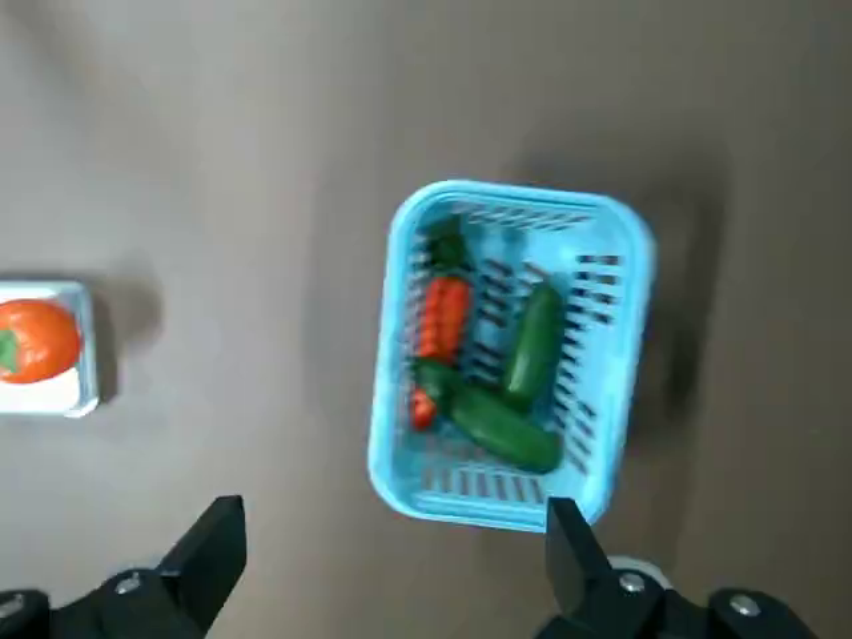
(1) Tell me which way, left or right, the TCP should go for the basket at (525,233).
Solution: My answer: right.
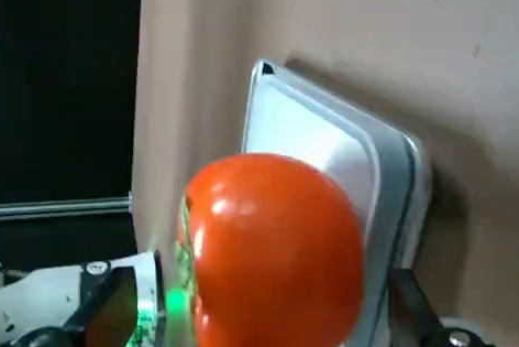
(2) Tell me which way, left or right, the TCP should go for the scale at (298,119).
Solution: My answer: right.
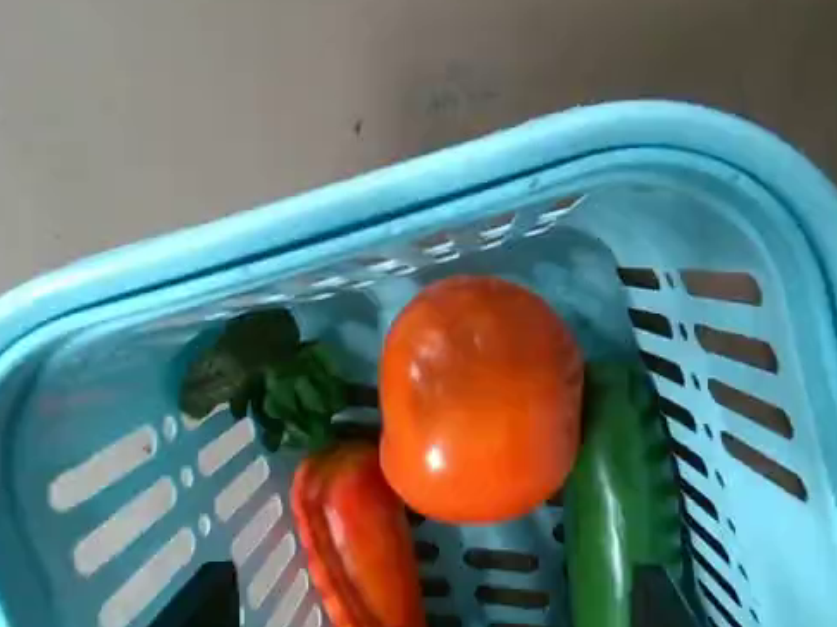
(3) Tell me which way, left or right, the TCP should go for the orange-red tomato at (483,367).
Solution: My answer: right.
